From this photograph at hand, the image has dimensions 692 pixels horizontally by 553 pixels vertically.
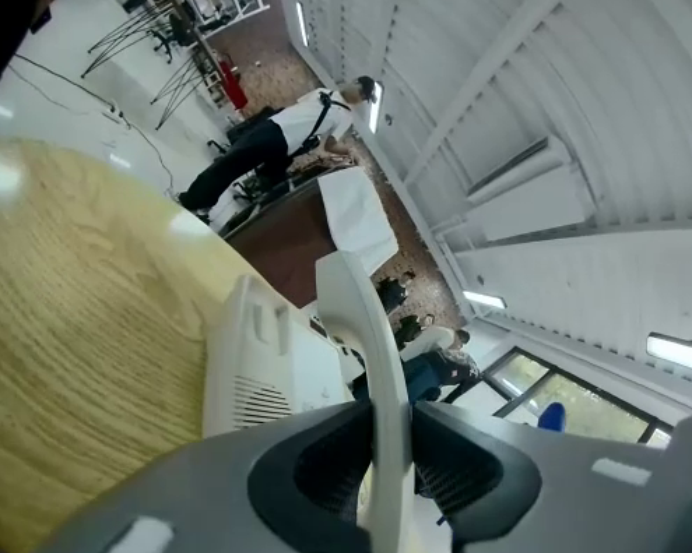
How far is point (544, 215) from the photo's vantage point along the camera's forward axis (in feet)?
4.618

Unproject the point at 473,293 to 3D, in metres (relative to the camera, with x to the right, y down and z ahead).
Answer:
(2.229, 0.273, 3.281)

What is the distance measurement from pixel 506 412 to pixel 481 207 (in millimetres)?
2791

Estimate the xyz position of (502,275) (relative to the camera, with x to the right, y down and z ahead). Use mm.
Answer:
(2505, -70, 2839)

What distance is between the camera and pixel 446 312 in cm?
423.2

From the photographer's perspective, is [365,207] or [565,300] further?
[565,300]

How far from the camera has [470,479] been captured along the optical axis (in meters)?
0.044

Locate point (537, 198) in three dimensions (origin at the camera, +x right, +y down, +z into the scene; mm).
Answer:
(1678, -775, 1403)

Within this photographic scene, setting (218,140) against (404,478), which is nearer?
(404,478)

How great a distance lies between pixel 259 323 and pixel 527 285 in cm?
344.8

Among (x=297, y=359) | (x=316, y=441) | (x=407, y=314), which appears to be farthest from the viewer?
(x=407, y=314)

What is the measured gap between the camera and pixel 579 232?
126.3 centimetres

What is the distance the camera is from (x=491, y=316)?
361.4 cm

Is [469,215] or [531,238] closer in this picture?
[531,238]

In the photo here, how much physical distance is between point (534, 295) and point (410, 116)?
3.458 meters

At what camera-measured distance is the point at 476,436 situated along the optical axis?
48mm

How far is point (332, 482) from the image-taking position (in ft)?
0.198

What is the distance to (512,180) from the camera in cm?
162.4

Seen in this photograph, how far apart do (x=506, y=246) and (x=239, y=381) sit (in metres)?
3.159

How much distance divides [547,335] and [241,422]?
3705 mm

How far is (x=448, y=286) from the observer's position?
4272mm

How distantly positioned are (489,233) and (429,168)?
173.4cm

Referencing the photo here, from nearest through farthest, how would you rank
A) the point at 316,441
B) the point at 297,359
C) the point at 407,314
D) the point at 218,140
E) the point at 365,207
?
1. the point at 316,441
2. the point at 297,359
3. the point at 365,207
4. the point at 218,140
5. the point at 407,314
